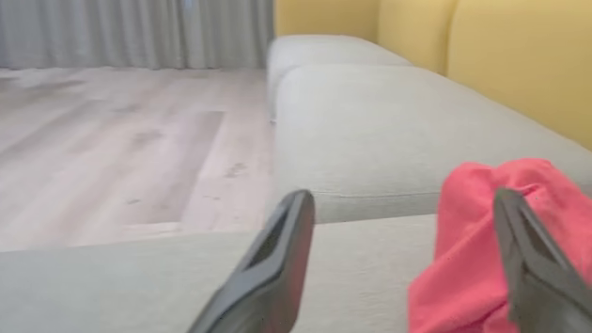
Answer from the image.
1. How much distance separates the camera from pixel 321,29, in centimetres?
~279.6 centimetres
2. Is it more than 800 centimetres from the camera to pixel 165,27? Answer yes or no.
no
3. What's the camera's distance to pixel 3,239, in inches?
~50.6 inches
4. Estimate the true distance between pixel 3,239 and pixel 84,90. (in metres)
~1.817 metres
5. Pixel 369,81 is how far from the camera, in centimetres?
~122.2 centimetres
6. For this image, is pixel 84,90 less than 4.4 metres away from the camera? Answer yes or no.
yes
